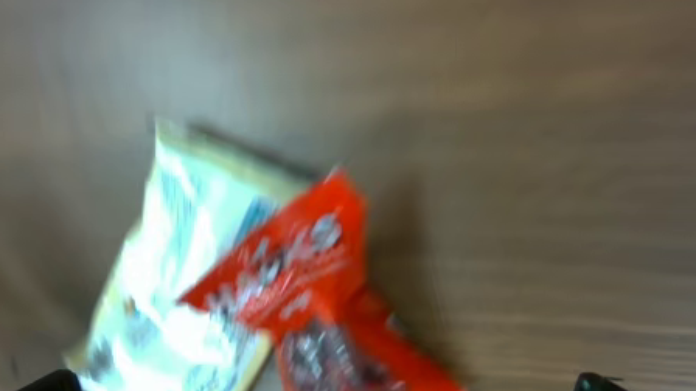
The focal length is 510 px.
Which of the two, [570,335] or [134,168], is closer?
[570,335]

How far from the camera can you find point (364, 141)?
0.304m

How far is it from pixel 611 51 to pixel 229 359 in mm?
273

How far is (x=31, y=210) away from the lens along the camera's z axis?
39.7cm

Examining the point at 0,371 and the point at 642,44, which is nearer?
the point at 642,44

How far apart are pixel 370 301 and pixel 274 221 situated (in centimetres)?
7.7

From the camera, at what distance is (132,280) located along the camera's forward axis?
1.075 feet

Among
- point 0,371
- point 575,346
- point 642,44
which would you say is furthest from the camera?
point 0,371

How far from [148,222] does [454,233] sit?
19.9cm

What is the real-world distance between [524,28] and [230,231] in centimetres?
20.2

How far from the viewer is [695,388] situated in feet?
0.851

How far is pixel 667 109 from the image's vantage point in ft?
0.835

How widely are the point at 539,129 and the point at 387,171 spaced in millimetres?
86

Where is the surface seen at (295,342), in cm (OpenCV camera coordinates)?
(-2.9, 8.3, 28.1)

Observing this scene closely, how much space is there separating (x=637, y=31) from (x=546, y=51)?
42mm

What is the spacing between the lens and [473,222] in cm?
28.8

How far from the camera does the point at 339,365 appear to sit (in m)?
0.272

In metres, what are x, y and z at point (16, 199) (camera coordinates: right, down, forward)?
(-0.274, 0.003, 0.402)

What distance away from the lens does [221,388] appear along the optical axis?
0.309 m

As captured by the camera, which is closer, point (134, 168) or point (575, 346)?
point (575, 346)

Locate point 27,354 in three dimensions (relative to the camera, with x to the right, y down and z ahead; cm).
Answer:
(-27.5, 13.7, 41.3)

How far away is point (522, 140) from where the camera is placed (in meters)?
0.276

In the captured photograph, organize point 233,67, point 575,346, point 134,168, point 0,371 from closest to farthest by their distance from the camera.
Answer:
point 575,346 → point 233,67 → point 134,168 → point 0,371
